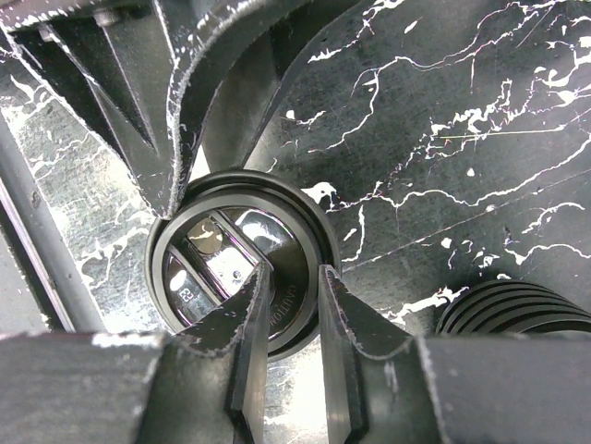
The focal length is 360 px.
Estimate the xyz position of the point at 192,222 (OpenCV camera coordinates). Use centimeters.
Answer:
(-4.3, -0.1, 14.5)

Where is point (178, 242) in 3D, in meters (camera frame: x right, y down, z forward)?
(-0.049, 0.007, 0.148)

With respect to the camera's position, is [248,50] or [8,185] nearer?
[248,50]

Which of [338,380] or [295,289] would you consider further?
[295,289]

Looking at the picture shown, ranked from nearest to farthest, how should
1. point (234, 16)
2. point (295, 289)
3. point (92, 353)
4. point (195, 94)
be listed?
point (92, 353)
point (234, 16)
point (195, 94)
point (295, 289)

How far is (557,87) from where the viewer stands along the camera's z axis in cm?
22.7

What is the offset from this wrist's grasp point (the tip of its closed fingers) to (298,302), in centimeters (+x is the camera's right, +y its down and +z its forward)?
(0.2, 1.2, 0.2)

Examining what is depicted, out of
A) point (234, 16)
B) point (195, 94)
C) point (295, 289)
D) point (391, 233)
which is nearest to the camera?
point (234, 16)

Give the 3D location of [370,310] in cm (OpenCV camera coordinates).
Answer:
(1.9, 2.2, 9.6)

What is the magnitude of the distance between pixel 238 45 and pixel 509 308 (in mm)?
183

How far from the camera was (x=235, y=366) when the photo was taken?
0.213 ft

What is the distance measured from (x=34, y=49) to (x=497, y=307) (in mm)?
227

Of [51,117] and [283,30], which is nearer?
[283,30]

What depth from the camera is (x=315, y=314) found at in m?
0.154

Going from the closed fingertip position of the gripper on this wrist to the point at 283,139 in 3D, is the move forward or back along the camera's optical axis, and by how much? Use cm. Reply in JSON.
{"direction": "forward", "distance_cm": 9.9}

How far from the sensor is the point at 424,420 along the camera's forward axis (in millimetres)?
36

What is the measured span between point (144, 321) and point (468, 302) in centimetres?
22.9

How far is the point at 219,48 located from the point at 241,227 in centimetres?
8.3

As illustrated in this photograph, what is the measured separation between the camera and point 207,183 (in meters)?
0.152

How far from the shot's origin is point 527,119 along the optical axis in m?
0.231

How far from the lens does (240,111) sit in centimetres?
14.8

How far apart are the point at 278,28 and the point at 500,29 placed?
0.182m

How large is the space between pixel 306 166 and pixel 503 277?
15.3 centimetres

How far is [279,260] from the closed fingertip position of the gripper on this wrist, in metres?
0.008

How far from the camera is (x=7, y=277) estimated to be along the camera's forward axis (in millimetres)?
281

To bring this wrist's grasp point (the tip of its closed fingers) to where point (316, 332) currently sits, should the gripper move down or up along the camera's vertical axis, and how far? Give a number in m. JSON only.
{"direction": "down", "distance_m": 0.027}

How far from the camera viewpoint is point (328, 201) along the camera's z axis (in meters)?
0.250
